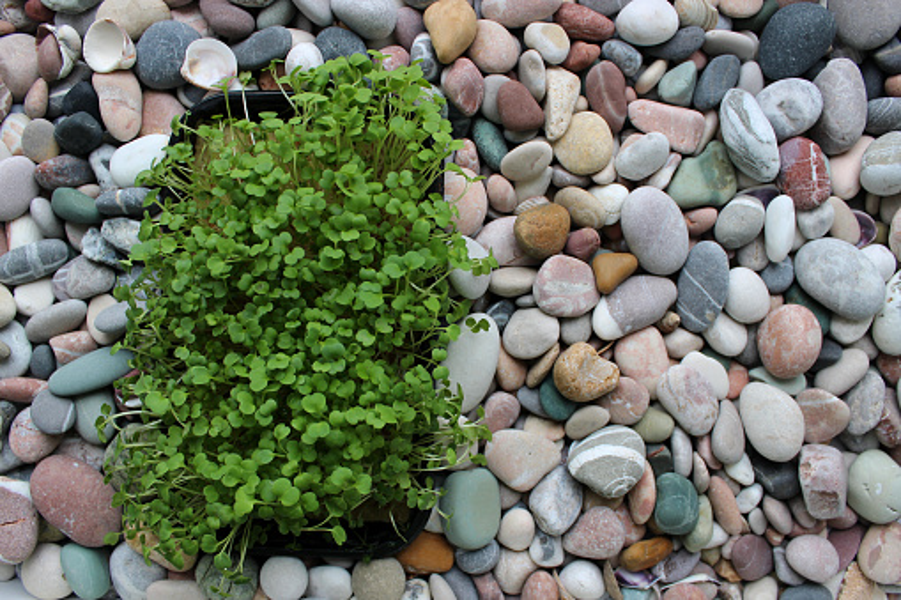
Q1. Identify whichever of the microgreen plant and the blue-gray stone located at (703, 285) lies farther from the camera.
A1. blue-gray stone

Q2. Give me the width of the blue-gray stone located at (703, 285), please. Use m.
A2. 0.020

Q3. Exceeds 0.03 meters in width: the flat oval stone located at (839, 107)?
A3. No.

Q4. From this photo, how wide is the microgreen plant? Use m.
A4. 0.134

